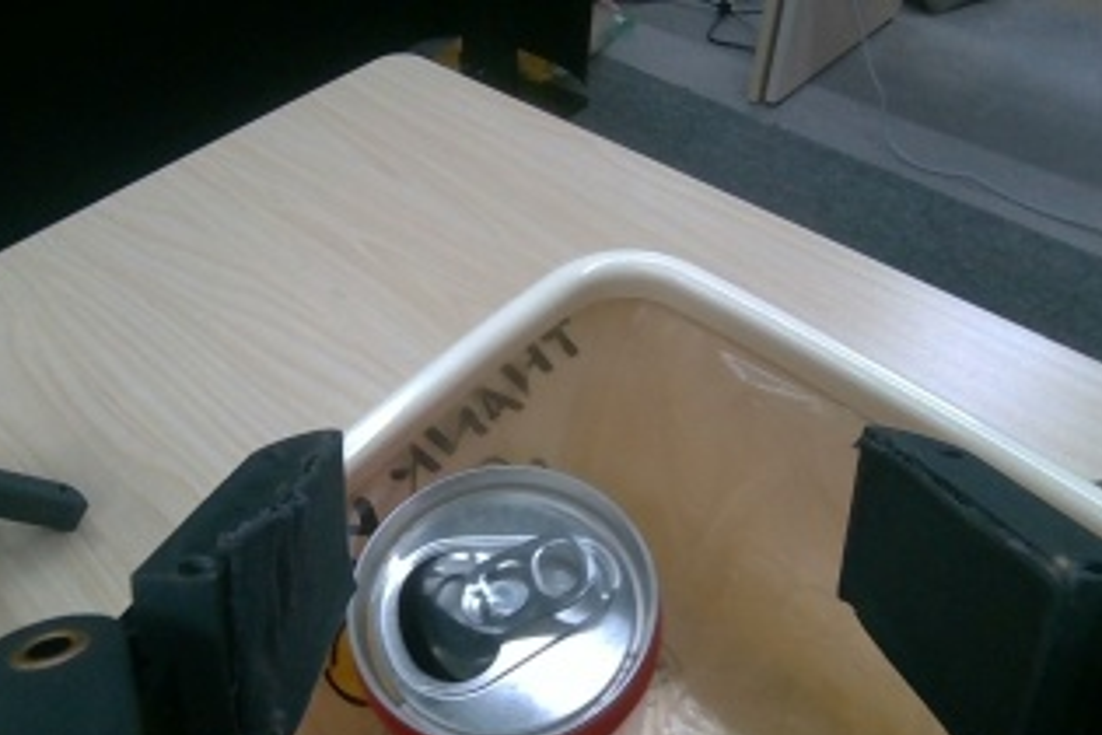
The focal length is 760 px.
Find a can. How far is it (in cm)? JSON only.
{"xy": [505, 617], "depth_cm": 13.0}
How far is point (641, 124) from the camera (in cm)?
162.4
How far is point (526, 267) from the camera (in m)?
0.415
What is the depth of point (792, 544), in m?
0.216
